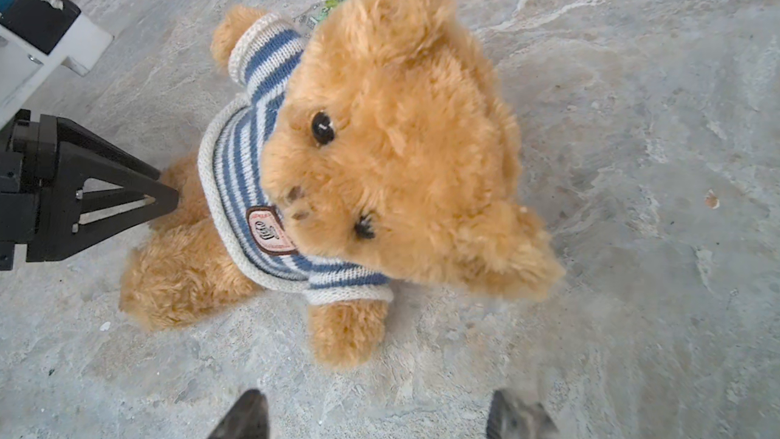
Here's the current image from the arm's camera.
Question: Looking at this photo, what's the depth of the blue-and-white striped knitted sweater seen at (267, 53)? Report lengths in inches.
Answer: 8.3 in

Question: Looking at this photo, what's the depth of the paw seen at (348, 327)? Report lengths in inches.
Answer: 9.2 in

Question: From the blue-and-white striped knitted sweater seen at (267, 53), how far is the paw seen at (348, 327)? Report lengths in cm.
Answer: 14.6 cm

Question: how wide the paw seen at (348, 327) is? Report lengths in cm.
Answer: 4.3 cm

